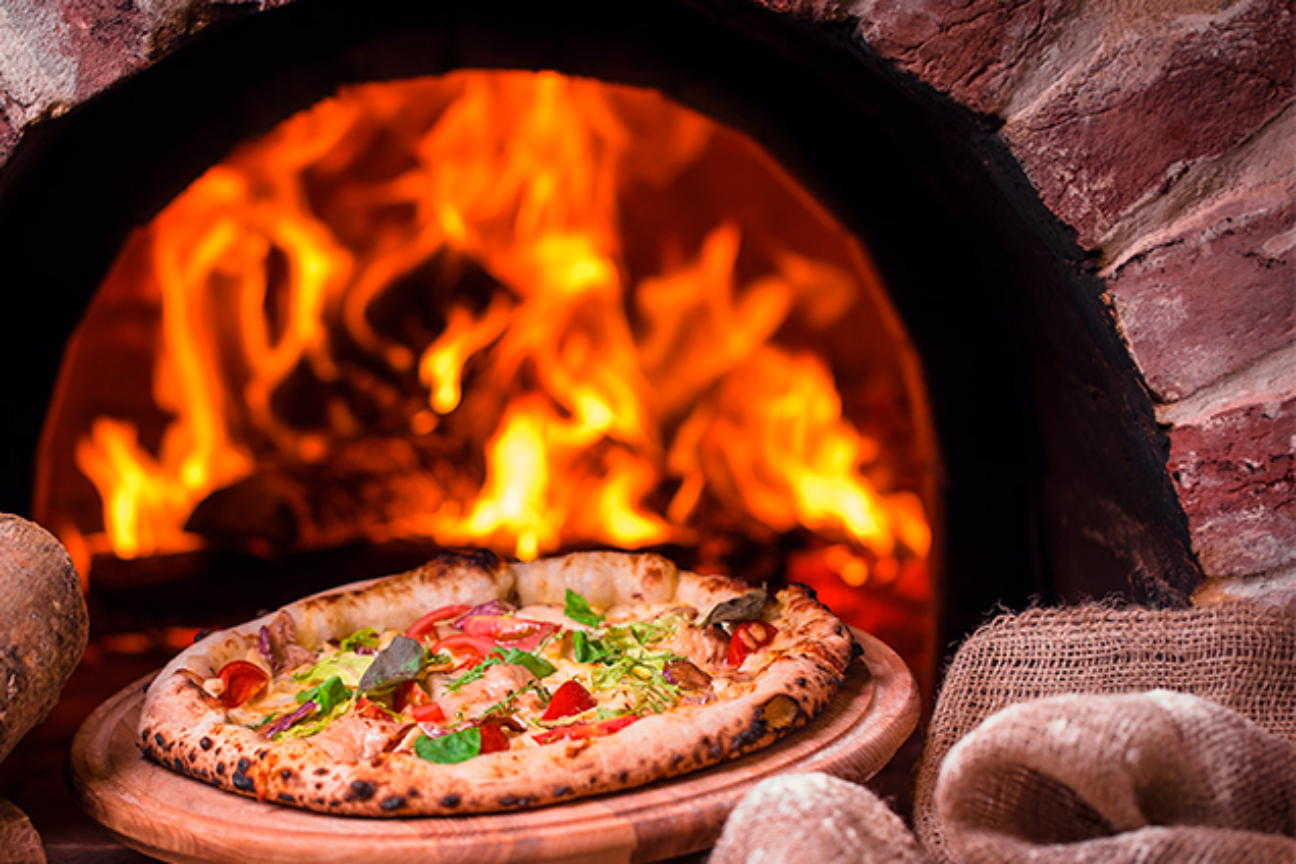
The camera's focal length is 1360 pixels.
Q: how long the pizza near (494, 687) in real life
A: 0.319 m
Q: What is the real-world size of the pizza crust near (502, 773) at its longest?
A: 0.287 m
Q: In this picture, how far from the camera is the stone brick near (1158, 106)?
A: 0.546 m
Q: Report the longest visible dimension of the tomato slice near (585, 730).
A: 0.044 m
